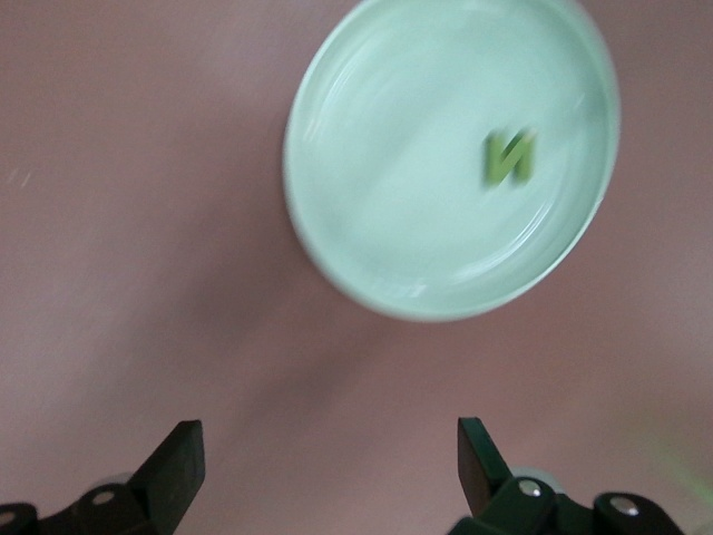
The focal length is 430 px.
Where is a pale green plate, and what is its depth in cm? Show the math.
Position in the image: (412, 217)
Endpoints: (284, 160), (614, 160)
Size in the image = 614 - 284 = 330 px
Real size ~ 19.7 cm
Distance = focal length * real size / size in the image = 430 * 19.7 / 330 = 25.7 cm
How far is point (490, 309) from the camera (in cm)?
29.0
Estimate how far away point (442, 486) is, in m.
0.380
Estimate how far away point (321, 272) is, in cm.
28.8
